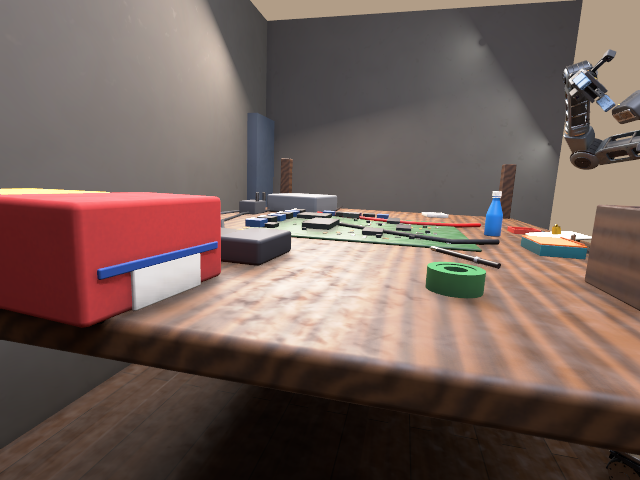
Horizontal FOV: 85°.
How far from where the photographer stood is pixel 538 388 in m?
0.293

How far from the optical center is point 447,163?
9.042ft

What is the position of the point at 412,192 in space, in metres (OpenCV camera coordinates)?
(0.750, -0.385, 2.850)

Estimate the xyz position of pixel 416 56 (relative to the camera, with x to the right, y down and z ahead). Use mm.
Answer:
(740, -1407, 2694)

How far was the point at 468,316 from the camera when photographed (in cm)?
44.1

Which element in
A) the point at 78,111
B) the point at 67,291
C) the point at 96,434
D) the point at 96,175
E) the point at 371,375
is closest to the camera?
the point at 371,375

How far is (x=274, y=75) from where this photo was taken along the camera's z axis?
296.8cm

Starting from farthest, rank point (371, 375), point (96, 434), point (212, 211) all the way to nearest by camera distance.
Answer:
point (96, 434) > point (212, 211) > point (371, 375)

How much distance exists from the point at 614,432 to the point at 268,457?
111.5 centimetres

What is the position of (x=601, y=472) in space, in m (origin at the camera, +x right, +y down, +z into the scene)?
(0.920, 0.760, 1.148)

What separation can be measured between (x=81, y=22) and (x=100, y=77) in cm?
18.7

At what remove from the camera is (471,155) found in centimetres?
270.8

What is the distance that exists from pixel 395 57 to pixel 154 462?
2.890 meters

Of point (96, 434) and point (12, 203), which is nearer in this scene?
point (12, 203)

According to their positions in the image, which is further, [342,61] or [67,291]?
[342,61]

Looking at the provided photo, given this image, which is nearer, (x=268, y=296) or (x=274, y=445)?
(x=268, y=296)

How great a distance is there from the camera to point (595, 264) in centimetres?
60.1

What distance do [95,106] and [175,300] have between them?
1.315 metres

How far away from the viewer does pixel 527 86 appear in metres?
2.553

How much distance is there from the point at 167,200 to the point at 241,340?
21.6 centimetres

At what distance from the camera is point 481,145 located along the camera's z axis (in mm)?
2681

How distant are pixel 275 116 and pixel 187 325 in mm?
2888

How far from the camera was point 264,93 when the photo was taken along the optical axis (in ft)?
9.751
